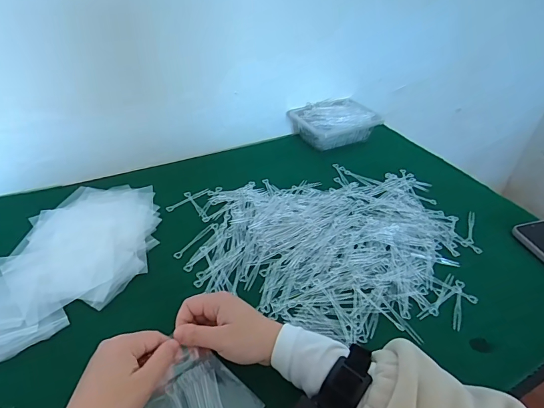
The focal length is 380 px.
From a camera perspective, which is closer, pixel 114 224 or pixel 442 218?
pixel 114 224

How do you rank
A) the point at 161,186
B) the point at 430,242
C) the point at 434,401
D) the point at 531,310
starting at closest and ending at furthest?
1. the point at 434,401
2. the point at 531,310
3. the point at 430,242
4. the point at 161,186

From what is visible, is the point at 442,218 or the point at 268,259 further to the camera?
the point at 442,218

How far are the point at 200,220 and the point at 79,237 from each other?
0.176m

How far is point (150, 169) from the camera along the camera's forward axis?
2.341ft

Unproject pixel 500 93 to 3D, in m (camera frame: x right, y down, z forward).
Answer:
(0.696, -0.335, 1.142)

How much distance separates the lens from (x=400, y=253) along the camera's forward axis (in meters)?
0.554

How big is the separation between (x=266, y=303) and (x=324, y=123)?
41.6 centimetres

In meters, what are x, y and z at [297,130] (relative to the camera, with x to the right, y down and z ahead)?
(0.055, -0.163, 0.828)

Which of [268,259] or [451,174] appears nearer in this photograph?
[268,259]

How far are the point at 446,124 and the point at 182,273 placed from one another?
1.056 metres

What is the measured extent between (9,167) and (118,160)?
18.4 centimetres

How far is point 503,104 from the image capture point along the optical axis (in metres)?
1.127

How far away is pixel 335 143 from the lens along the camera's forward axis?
0.769 metres

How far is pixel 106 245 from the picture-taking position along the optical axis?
52.2cm

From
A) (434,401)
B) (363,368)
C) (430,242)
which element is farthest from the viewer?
(430,242)

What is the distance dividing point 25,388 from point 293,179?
0.491m

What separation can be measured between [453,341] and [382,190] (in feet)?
0.978

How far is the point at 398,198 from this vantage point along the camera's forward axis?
0.656 metres

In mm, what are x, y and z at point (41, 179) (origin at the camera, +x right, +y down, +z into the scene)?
(-417, -44, 680)

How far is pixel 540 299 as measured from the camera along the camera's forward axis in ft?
1.656

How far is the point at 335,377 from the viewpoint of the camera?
349 mm

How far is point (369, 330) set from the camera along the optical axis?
0.459 m
